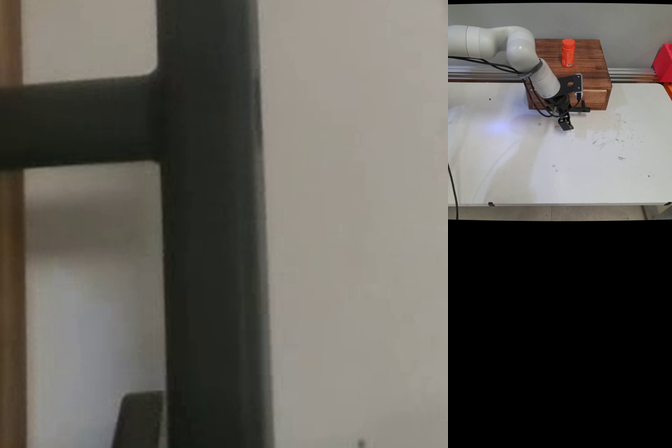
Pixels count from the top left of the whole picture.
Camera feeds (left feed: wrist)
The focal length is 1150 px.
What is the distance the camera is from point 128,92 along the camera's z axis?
0.180m

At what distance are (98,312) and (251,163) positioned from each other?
8.3 cm

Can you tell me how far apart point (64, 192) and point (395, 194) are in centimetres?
7.1

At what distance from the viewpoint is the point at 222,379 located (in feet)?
0.543

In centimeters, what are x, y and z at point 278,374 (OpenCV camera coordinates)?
(1.1, 3.1, 23.7)

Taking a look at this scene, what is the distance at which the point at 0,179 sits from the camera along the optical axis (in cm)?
23.2

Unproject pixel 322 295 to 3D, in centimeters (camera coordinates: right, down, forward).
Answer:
(2.0, 1.5, 23.7)

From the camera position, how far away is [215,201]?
17.1 centimetres

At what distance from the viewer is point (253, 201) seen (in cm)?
17.2

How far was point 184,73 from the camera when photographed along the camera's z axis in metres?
0.175

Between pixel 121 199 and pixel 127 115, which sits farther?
pixel 121 199

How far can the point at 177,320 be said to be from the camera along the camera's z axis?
0.552 feet

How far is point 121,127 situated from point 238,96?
1.9 cm

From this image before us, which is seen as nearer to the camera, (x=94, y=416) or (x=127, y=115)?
(x=127, y=115)

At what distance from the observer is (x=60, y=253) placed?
24.8 centimetres

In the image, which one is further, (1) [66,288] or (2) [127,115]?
(1) [66,288]
